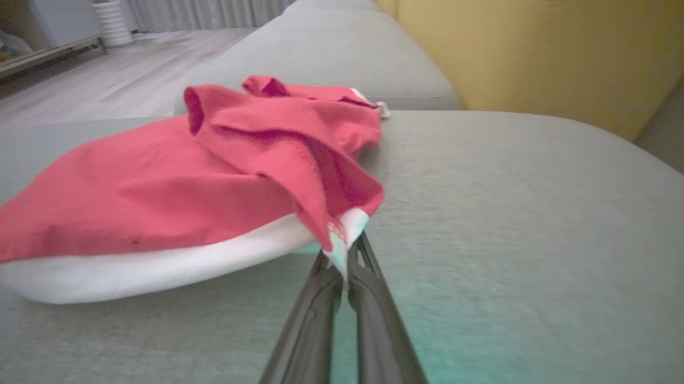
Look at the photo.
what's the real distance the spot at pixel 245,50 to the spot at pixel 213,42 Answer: ~90.1 inches.
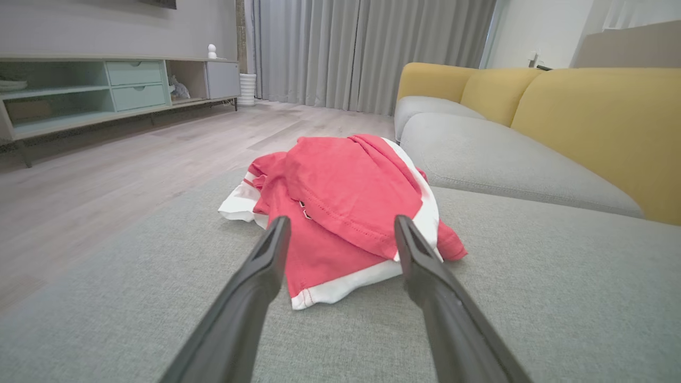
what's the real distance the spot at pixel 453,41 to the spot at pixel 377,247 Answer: ~144.2 inches.
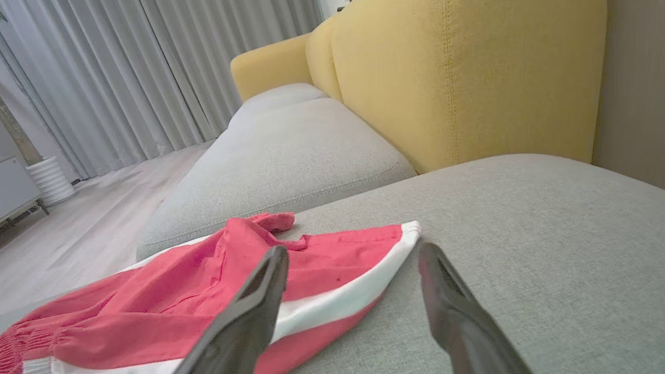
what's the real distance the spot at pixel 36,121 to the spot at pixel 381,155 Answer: ~152.5 inches.
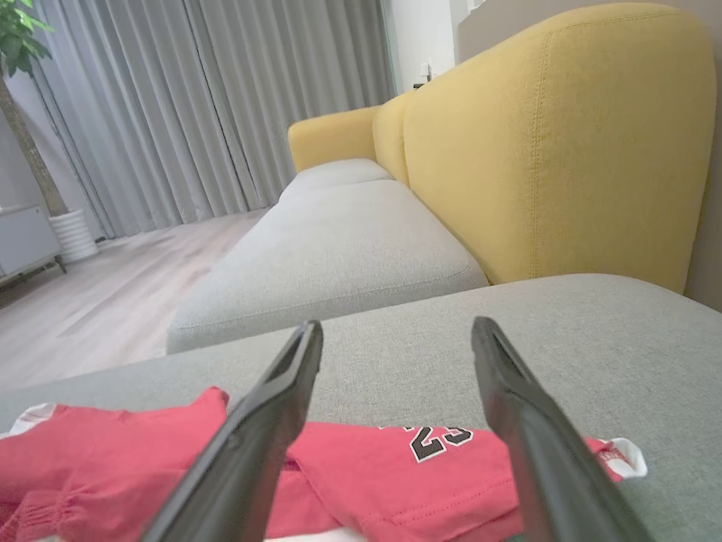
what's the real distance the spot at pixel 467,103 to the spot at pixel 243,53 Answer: ~122.6 inches.
